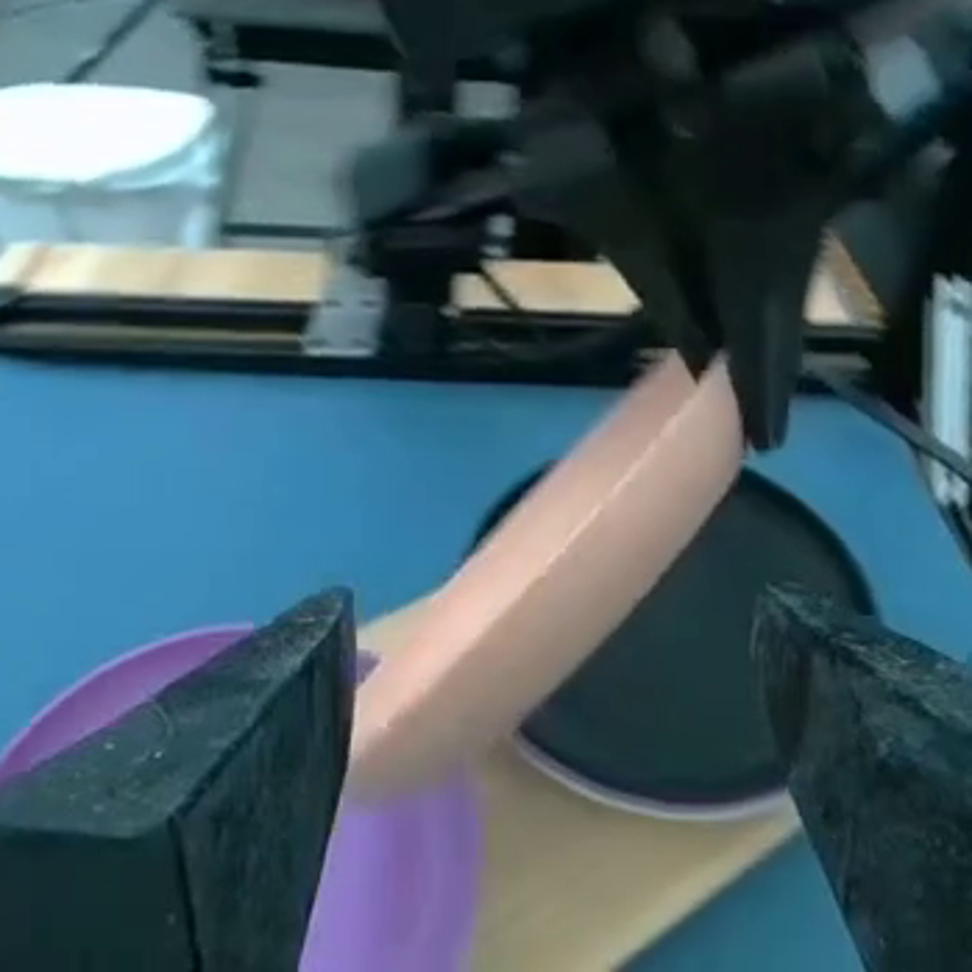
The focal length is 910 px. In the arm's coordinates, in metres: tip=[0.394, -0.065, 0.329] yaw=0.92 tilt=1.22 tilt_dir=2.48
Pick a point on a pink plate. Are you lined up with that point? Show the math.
Pink plate: pixel (416, 878)
Where the gripper would land if it went straight down: below the picture
Error right in the picture ≈ -0.027 m
Error up in the picture ≈ 0.091 m
Picture right, in the arm's axes = (cos(yaw), sin(yaw)) = (cos(0.92), sin(0.92)) = (0.606, 0.796)
Picture up, in the arm's axes = (-sin(yaw), cos(yaw)) = (-0.796, 0.606)
Move = error right × picture right + error up × picture up = -0.027 × (0.606, 0.796) + 0.091 × (-0.796, 0.606) = (-0.089, 0.034) m
Goal = tip + move = (0.394, -0.065) + (-0.089, 0.034) = (0.305, -0.031) m
Length of the move = √((-0.089)² + 0.034²) = 0.095 m
Lined up (within 0.02 m)? 0.095 ≥ 0.02, so no
